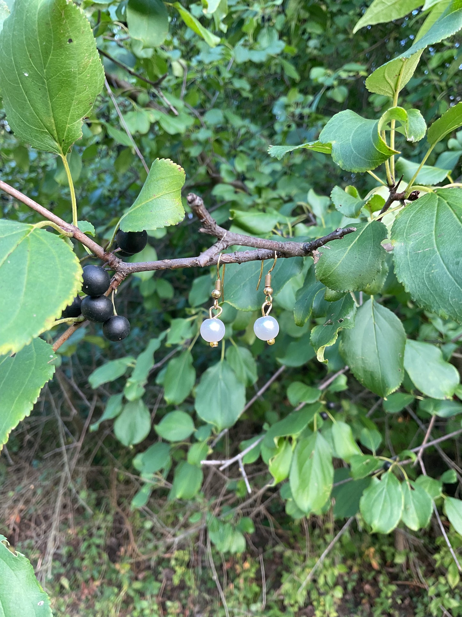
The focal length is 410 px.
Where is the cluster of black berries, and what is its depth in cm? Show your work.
Pixel: (99, 287)
Edge pixels: (94, 321), (127, 232)
Span in pixels = √((127 - 94)² + (321 - 232)²) = 95 px
Real span ≈ 2.9 cm
Depth = focal length × real span / span in pixels = 410 × 2.9 / 95 = 12.5 cm
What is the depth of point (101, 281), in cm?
12.0
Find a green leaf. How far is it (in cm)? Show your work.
Pixel: (376, 348)
Edge pixels: (369, 300), (382, 395)
Span in pixels = √((382 - 369)² + (395 - 300)²) = 96 px
Real span ≈ 4.0 cm
Depth = focal length × real span / span in pixels = 410 × 4.0 / 96 = 17.1 cm
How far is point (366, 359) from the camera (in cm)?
16.8
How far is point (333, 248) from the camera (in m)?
0.128
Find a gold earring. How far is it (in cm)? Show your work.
Pixel: (214, 322)
Edge pixels: (210, 345), (220, 253)
Span in pixels = √((220 - 210)² + (345 - 253)²) = 93 px
Real span ≈ 3.3 cm
Depth = focal length × real span / span in pixels = 410 × 3.3 / 93 = 14.5 cm
